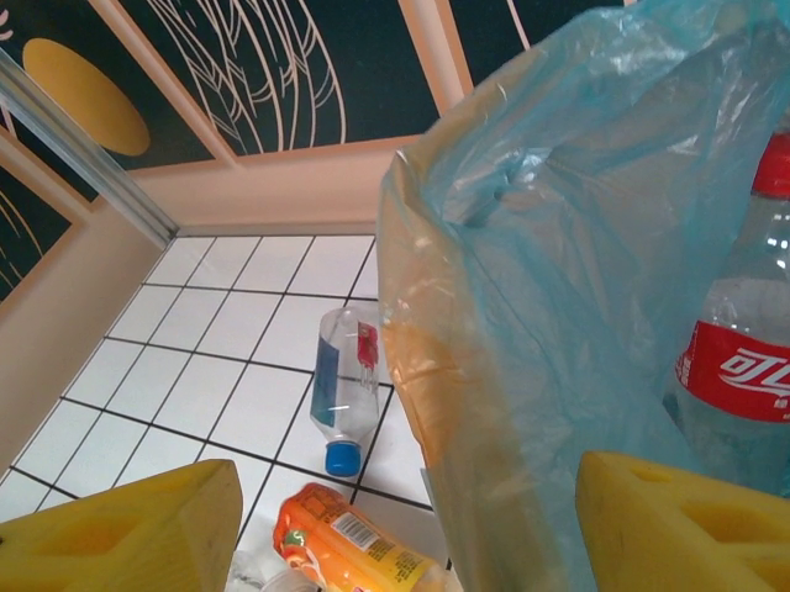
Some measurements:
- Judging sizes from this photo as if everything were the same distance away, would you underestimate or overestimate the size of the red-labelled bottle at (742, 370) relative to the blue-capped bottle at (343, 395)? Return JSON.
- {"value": "overestimate"}
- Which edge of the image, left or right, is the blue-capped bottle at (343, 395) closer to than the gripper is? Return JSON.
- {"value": "left"}
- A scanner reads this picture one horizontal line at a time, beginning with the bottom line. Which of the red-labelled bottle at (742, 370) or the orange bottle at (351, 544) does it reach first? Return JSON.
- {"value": "the orange bottle"}
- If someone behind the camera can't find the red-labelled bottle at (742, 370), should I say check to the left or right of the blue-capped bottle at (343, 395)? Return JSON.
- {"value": "right"}
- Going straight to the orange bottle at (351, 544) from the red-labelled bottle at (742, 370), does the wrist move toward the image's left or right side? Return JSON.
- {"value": "left"}
